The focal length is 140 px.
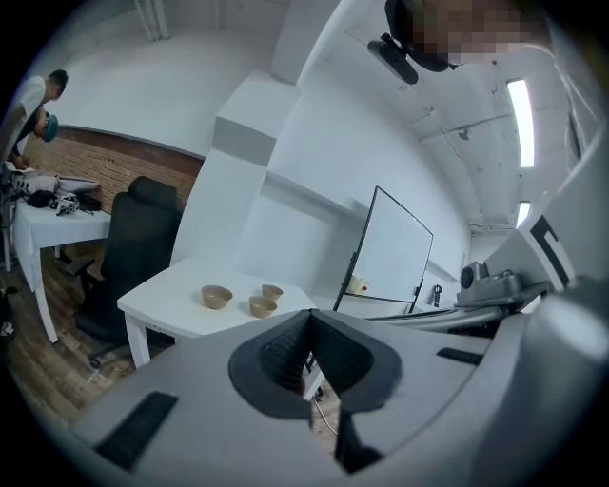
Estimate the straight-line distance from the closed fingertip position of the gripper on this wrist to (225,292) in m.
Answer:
0.52

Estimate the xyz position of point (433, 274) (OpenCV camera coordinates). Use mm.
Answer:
(2262, 589, 1970)

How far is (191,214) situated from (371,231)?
48.93 inches

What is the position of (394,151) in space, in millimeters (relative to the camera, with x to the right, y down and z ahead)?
(1013, -1002, 1296)

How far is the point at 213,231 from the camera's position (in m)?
0.80

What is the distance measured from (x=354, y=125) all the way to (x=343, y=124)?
0.457ft

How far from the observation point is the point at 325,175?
3.422ft

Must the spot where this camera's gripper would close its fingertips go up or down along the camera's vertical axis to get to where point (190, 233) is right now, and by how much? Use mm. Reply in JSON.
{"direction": "up", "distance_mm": 99}

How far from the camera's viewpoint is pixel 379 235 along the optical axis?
1064mm

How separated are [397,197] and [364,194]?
0.49 m

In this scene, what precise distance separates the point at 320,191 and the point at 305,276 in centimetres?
71.4

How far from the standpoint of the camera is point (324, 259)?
1270 millimetres

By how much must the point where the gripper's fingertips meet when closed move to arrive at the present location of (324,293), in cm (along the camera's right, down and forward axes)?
(18.2, 44.8, 119.7)

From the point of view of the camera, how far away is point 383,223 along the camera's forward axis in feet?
3.52

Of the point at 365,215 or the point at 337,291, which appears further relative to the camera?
the point at 337,291

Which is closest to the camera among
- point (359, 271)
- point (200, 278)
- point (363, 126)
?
point (200, 278)

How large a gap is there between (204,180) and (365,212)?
4.133 ft

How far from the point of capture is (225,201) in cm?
80.9

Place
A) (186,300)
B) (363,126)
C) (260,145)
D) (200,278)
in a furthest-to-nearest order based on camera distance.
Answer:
(363,126), (260,145), (200,278), (186,300)

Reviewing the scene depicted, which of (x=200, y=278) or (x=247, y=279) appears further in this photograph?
(x=247, y=279)

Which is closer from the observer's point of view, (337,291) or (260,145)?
(260,145)

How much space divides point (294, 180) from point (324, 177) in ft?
0.81

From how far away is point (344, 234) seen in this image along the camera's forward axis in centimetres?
131.4

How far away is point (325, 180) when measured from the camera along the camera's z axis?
1045 mm

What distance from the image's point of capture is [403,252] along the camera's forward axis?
1.21 m

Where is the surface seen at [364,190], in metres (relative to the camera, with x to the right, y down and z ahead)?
(0.541, -0.447, 1.180)

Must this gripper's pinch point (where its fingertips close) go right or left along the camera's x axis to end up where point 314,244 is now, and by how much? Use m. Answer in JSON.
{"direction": "right", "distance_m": 0.082}
